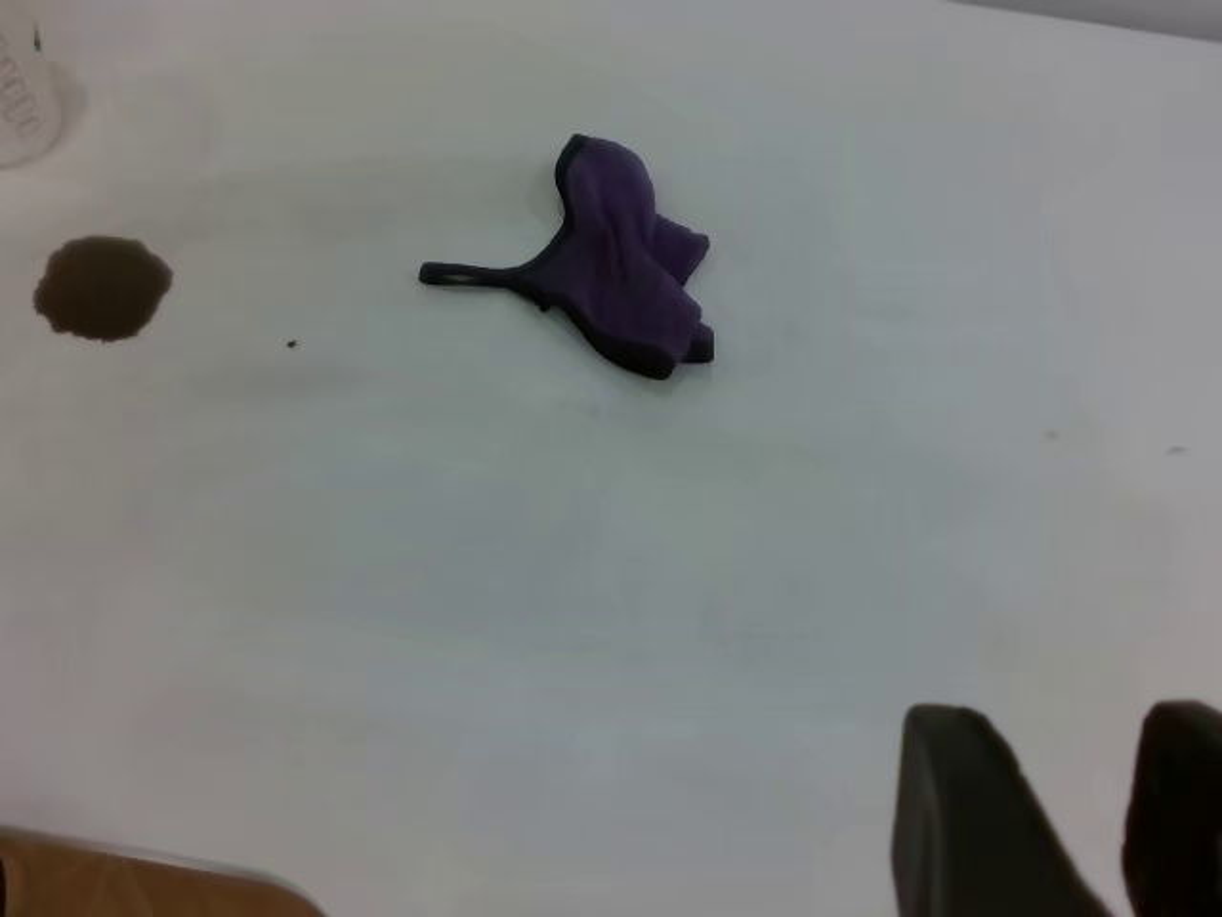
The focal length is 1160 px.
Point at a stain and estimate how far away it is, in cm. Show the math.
Pixel: (104, 285)
Edge pixels: (44, 276), (160, 299)
Span in pixels = √((160 - 44)² + (299 - 276)²) = 118 px
True span ≈ 6.1 cm
Distance from the camera = focal length × true span / span in pixels = 1160 × 6.1 / 118 = 60.0 cm
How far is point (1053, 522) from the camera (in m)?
0.54
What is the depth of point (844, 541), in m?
0.53
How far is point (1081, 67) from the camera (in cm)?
70.7
